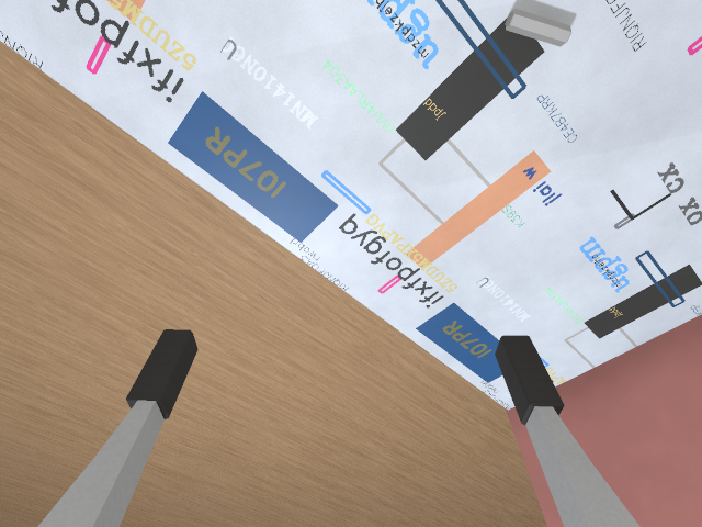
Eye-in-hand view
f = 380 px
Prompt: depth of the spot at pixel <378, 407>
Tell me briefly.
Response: I'd say 168 cm.

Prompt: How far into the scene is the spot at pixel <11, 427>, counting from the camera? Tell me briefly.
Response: Roughly 179 cm.

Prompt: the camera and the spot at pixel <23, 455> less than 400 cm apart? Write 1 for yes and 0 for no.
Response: 1

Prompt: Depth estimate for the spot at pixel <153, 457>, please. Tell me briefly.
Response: I'd say 194 cm.

